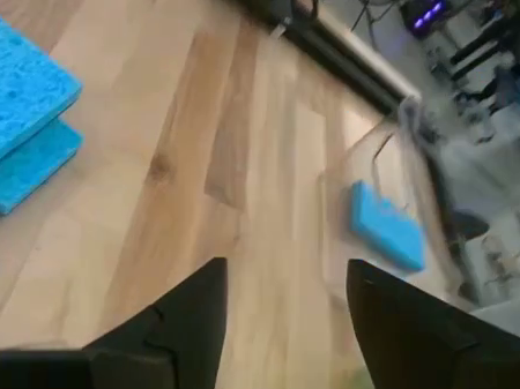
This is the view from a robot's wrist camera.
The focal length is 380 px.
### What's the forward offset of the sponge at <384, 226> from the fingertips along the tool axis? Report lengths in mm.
263 mm

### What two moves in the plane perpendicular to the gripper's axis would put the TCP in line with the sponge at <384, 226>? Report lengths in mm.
right 128 mm / down 99 mm

